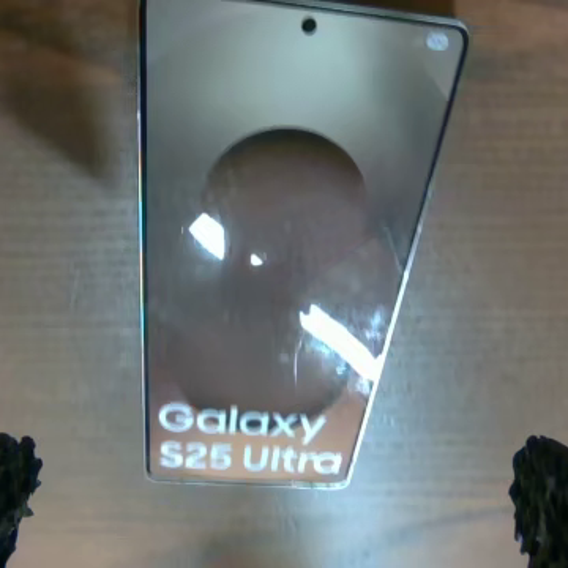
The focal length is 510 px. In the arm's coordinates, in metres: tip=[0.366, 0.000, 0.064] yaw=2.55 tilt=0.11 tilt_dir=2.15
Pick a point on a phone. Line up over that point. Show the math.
Phone: pixel (287, 251)
Where the gripper would land: (252, 295)
Gap right in the picture ≈ 0.010 m
Gap up in the picture ≈ 0.014 m
Picture right, in the arm's axes = (cos(yaw), sin(yaw)) = (cos(2.55), sin(2.55)) = (-0.830, 0.558)
Picture up, in the arm's axes = (-sin(yaw), cos(yaw)) = (-0.558, -0.830)
Move = gap right × picture right + gap up × picture up = 0.010 × (-0.830, 0.558) + 0.014 × (-0.558, -0.830) = (-0.016, -0.006) m
Goal = tip + move = (0.366, 0.000) + (-0.016, -0.006) = (0.350, -0.006) m
Length of the move = √((-0.016)² + (-0.006)²) = 0.017 m
Lined up before moving (within 0.02 m)? 0.017 < 0.02, so yes
